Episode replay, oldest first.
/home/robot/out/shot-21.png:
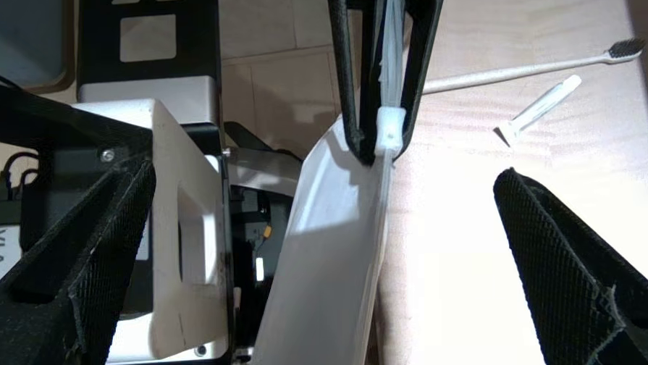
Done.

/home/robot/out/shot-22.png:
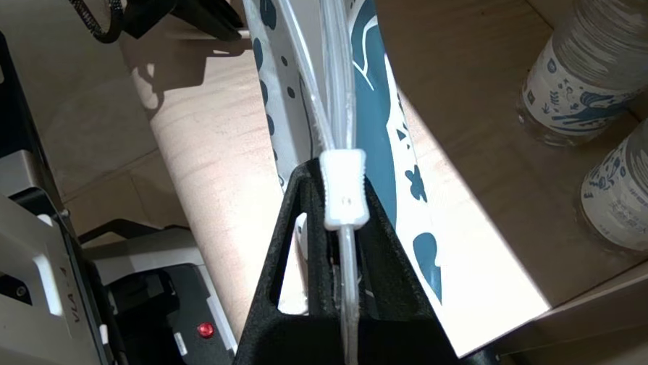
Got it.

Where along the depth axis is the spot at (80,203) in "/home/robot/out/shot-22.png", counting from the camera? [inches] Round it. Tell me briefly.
Somewhere near 49 in.
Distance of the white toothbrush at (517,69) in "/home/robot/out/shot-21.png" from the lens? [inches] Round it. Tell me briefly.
Estimated at 15 in.
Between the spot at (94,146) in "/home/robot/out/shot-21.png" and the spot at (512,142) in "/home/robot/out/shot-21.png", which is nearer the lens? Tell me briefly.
The spot at (94,146) in "/home/robot/out/shot-21.png" is nearer the lens.
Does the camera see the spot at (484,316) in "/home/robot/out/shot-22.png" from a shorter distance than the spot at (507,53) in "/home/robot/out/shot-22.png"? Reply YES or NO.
YES
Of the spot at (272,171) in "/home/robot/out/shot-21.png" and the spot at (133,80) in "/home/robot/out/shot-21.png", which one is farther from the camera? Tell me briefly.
That's the spot at (272,171) in "/home/robot/out/shot-21.png".
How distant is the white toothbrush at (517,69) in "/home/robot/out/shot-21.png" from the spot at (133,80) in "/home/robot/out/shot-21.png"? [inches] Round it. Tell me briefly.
They're about 15 in apart.
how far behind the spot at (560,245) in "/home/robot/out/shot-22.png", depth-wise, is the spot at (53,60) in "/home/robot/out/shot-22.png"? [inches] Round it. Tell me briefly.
by 43 in
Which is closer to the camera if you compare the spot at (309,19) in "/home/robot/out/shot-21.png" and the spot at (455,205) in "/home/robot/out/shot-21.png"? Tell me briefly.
Should be the spot at (455,205) in "/home/robot/out/shot-21.png".
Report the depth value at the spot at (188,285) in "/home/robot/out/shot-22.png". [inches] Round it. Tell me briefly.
34 in.
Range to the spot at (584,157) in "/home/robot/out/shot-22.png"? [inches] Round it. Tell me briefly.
The spot at (584,157) in "/home/robot/out/shot-22.png" sits about 15 in away.
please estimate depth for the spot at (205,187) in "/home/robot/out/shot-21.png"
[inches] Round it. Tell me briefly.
It's 15 in away.
